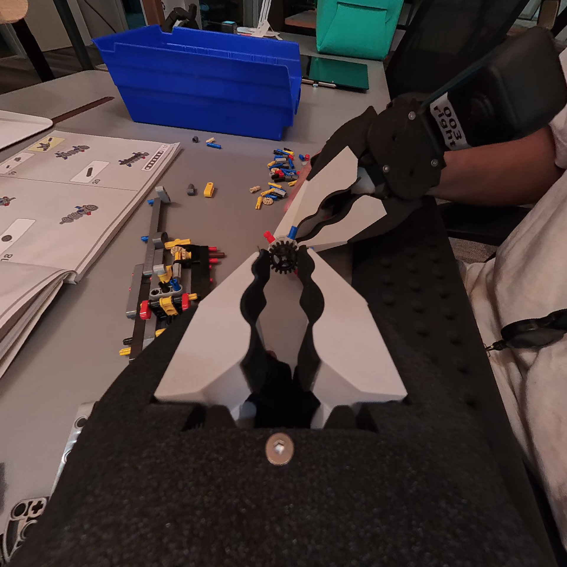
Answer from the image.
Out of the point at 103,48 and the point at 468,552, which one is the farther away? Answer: the point at 103,48
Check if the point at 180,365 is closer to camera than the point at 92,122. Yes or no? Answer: yes
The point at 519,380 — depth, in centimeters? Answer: approx. 18.7 centimetres
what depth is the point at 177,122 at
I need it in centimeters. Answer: approx. 41.3 centimetres
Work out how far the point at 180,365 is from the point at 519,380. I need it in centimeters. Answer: approx. 25.1 centimetres
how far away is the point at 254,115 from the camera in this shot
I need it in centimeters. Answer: approx. 38.9 centimetres
